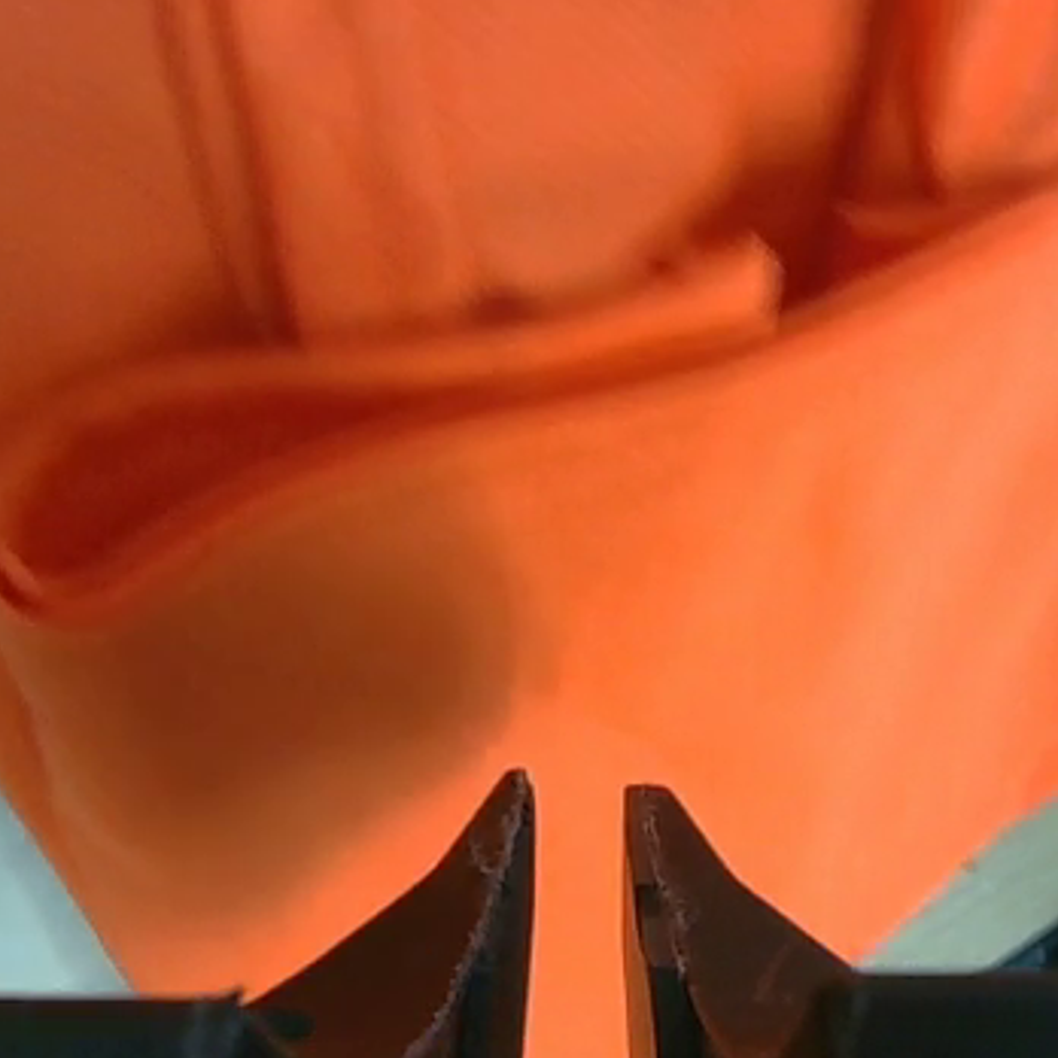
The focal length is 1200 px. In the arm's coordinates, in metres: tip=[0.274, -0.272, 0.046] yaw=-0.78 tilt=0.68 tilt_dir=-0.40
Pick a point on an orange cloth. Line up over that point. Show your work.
Orange cloth: pixel (348, 369)
Where the gripper would land: (514, 739)
Gap right in the image ≈ -0.015 m
Gap up in the image ≈ 0.053 m
Image right, in the arm's axes = (cos(yaw), sin(yaw)) = (cos(-0.78), sin(-0.78)) = (0.711, -0.703)
Image up, in the arm's axes = (-sin(yaw), cos(yaw)) = (0.703, 0.711)
Move = gap right × image right + gap up × image up = -0.015 × (0.711, -0.703) + 0.053 × (0.703, 0.711) = (0.027, 0.048) m
Goal = tip + move = (0.274, -0.272) + (0.027, 0.048) = (0.301, -0.224) m
Length of the move = √(0.027² + 0.048²) = 0.055 m
Lined up to begin with (within 0.02 m)? 0.055 ≥ 0.02, so no
